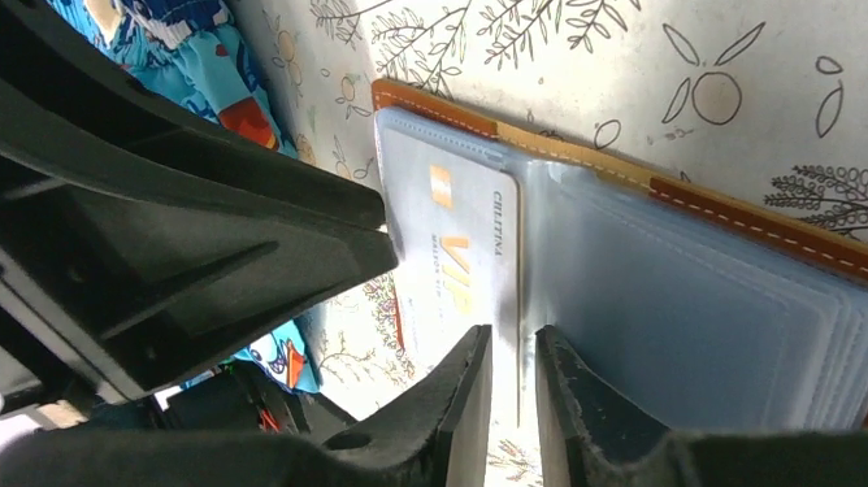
- the white credit card L/R: left
